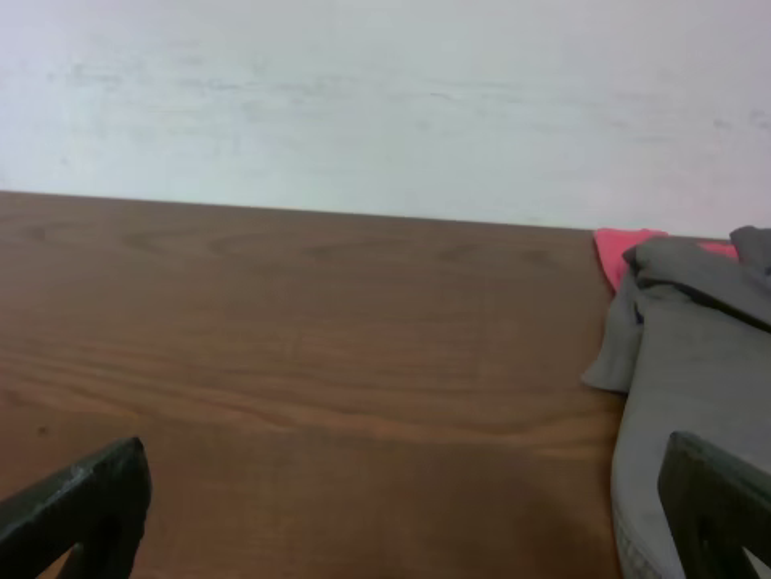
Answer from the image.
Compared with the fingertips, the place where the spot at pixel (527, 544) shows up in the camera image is lower.
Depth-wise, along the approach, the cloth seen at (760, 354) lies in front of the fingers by 8.4 inches.
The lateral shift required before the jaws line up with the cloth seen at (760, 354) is 9.0 inches right.
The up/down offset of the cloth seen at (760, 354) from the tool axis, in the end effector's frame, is 4.2 inches down.
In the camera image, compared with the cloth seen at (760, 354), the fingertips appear lower.
